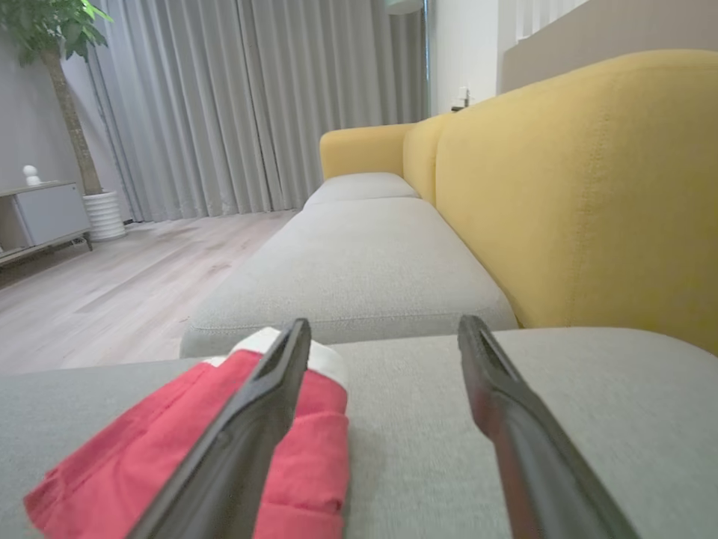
### What is the distance between the camera and the surface at <401, 390>?
The depth at the surface at <401, 390> is 0.32 metres.

### Compute the depth of the surface at <198, 27> in camera coordinates.
Seen from the camera, the surface at <198, 27> lies at a depth of 3.21 metres.

### If you measured from the camera, would the surface at <414, 208> or the surface at <121, 119> be closer?
Of the surface at <121, 119> and the surface at <414, 208>, the one nearer the lens is the surface at <414, 208>.

